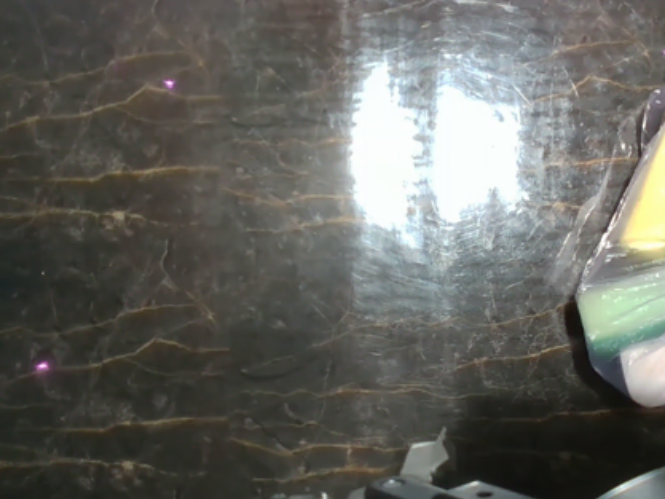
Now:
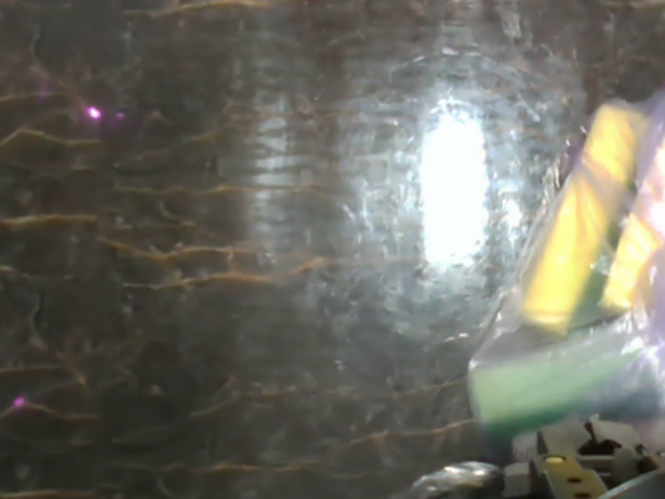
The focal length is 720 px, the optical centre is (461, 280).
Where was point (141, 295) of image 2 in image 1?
[262, 239]
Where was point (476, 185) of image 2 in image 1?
[563, 134]
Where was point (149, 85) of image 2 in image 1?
[263, 45]
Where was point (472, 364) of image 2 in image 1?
[582, 287]
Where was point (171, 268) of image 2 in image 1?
[289, 214]
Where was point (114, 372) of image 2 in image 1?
[240, 308]
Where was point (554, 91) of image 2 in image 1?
[636, 46]
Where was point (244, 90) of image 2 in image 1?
[351, 48]
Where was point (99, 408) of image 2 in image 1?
[228, 341]
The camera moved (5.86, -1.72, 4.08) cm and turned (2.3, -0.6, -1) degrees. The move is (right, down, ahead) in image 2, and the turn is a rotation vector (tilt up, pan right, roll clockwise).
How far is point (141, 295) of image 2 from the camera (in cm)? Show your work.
Same point in image 1: (262, 239)
Lens distortion: small
Without the rotation = (262, 239) rotated by (-2.3, 0.6, 1) degrees = (271, 265)
Shift in x = 271 − 141 = 130 px
Pixels from centre = 271 − 461 = -190 px
Depth = (focal length × move right − pixels from centre × move ahead) / shift = (720 × 5.86 − (-190) × 4.08) / 130 = (4219.2 − (-775.2)) / 130 = 4994.4 / 130 = 38.4 cm
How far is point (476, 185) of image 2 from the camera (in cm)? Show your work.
Same point in image 1: (563, 134)
Lens distortion: small
Without the rotation = (563, 134) rotated by (-2.3, 0.6, 1) degrees = (572, 166)
Shift in x = 572 − 476 = 96 px
Pixels from centre = 572 − 461 = 111 px
Depth = (focal length × move right − pixels from centre × move ahead) / shift = (720 × 5.86 − 111 × 4.08) / 96 = (4219.2 − 452.88) / 96 = 3766.32 / 96 = 39.2 cm
